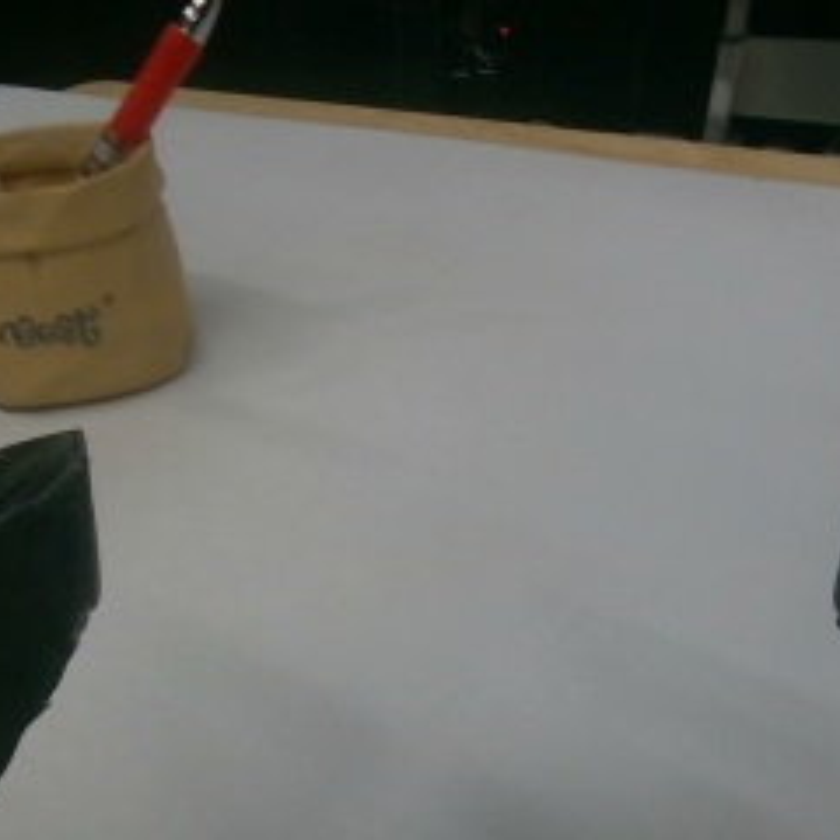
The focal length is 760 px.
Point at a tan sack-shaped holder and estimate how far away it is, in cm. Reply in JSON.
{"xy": [57, 250], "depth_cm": 23.0}
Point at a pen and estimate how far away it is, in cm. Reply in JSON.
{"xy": [169, 61], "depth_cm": 22.9}
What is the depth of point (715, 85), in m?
1.568
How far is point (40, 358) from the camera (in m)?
0.249
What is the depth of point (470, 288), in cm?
30.9
